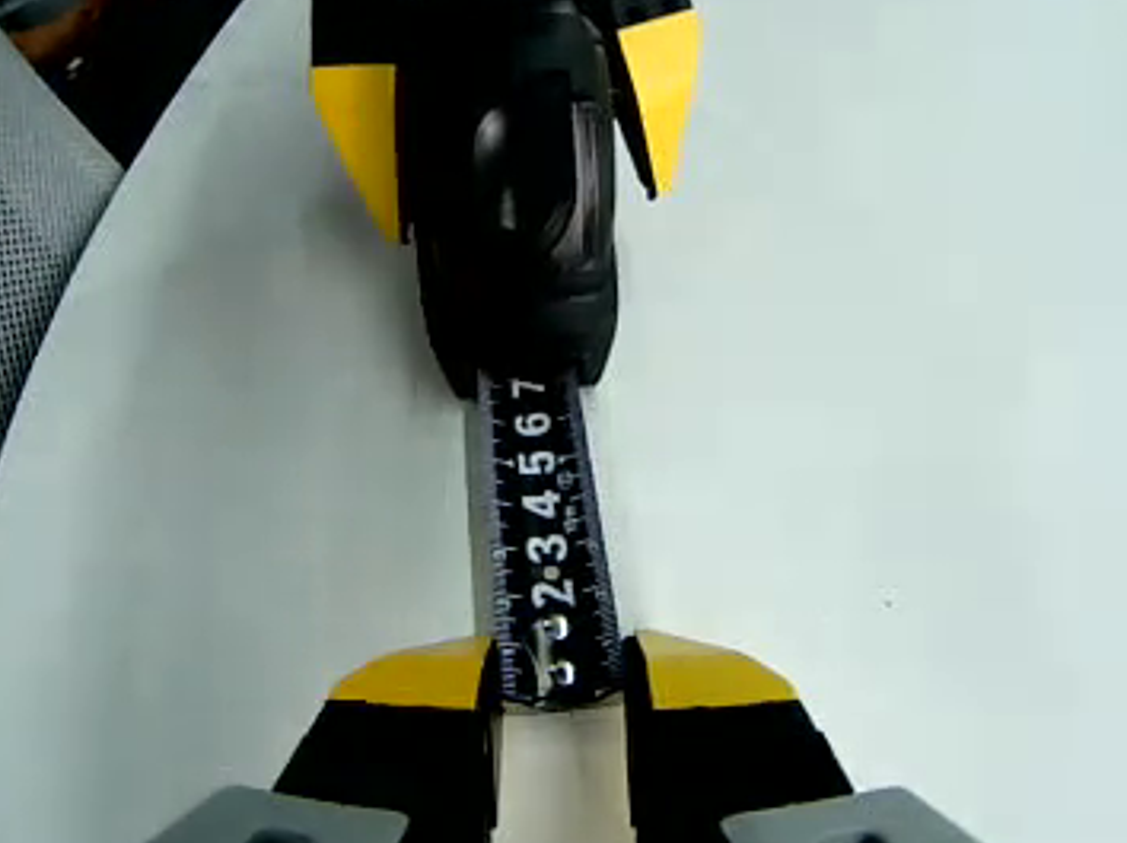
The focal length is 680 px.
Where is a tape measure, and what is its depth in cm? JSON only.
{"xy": [552, 574], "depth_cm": 12.2}
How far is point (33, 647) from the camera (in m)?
0.12
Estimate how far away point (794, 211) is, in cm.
21.1
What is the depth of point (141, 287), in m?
0.20
